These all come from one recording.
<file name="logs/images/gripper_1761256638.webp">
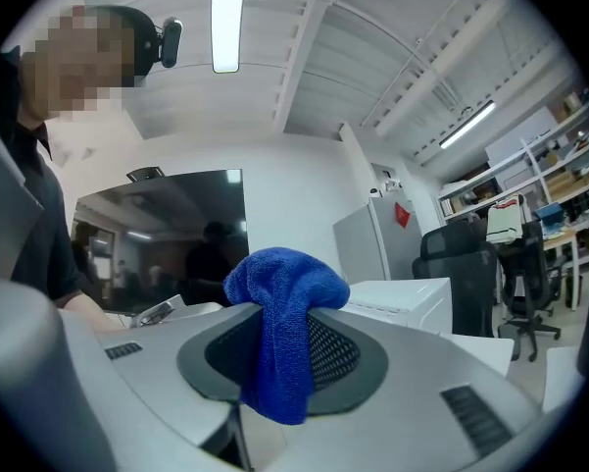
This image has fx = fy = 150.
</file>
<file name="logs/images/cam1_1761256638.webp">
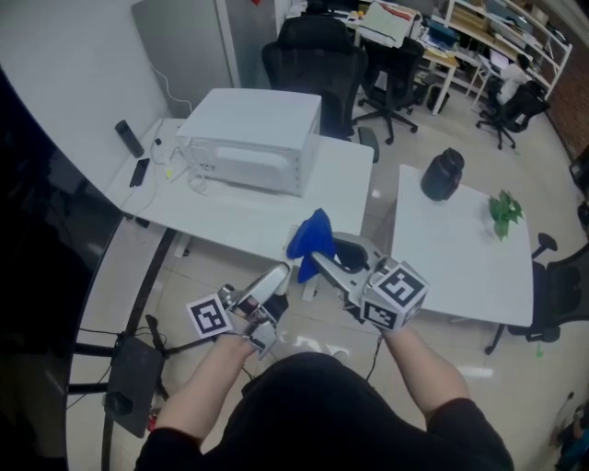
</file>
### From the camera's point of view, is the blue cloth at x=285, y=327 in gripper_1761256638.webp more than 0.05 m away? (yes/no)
Yes

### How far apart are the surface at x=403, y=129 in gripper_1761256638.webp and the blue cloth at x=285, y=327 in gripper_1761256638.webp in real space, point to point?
From the surface at x=403, y=129 in gripper_1761256638.webp to the blue cloth at x=285, y=327 in gripper_1761256638.webp it is 3.0 m.

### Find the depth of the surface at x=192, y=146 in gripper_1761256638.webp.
The camera is separated from the surface at x=192, y=146 in gripper_1761256638.webp by 1.2 m.

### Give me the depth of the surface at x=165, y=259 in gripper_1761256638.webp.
The camera's distance to the surface at x=165, y=259 in gripper_1761256638.webp comes out to 0.5 m.

